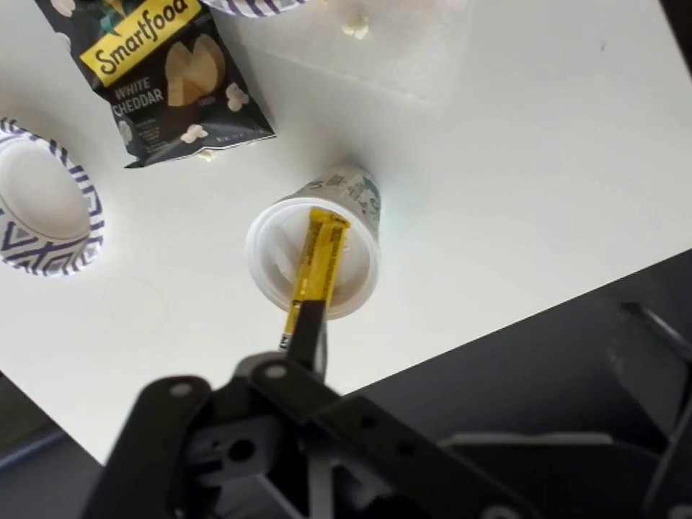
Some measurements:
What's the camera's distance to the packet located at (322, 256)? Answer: approx. 0.359 metres
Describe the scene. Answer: A black gripper holds a yellow packet over a white cup on a white table. A black Smartfood white cheddar popcorn bag and patterned paper bowls are nearby. A few pieces of popcorn lie on the table.
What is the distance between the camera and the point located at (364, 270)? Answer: approx. 0.364 metres
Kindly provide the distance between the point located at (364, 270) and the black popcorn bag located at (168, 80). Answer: approx. 0.210 metres
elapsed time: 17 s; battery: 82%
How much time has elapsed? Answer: 17 seconds
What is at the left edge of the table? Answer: A blue-and-white patterned paper bowl
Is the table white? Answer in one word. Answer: Yes
